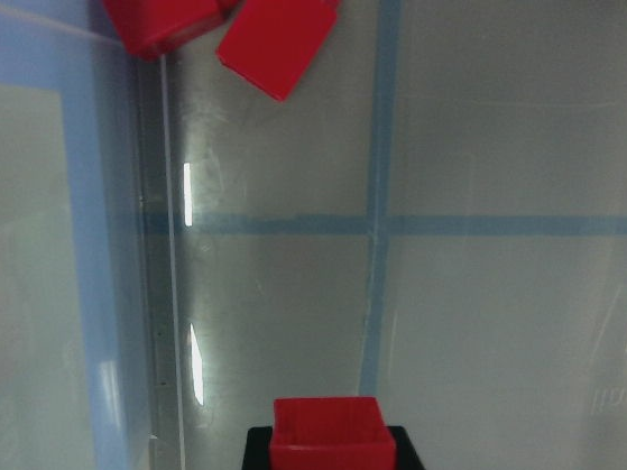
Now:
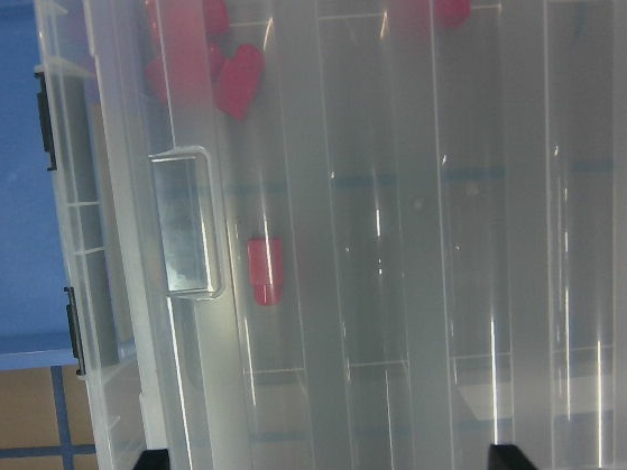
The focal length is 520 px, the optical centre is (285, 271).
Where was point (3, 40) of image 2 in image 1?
out of view
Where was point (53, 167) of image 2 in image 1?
out of view
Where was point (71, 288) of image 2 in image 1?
out of view
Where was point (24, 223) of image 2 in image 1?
out of view
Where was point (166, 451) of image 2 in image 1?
on the gripper
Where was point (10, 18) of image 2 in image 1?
out of view
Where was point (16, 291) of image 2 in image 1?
out of view
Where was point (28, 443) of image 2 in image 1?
out of view
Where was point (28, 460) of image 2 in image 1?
out of view
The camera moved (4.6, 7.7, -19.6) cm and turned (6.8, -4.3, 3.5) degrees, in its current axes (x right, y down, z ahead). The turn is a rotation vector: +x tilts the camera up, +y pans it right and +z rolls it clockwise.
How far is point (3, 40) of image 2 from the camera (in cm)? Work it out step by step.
Same point in image 1: out of view, so can't triangulate
Depth ≈ 43.5 cm
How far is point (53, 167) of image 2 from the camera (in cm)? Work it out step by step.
Same point in image 1: out of view, so can't triangulate
Depth ≈ 28.2 cm
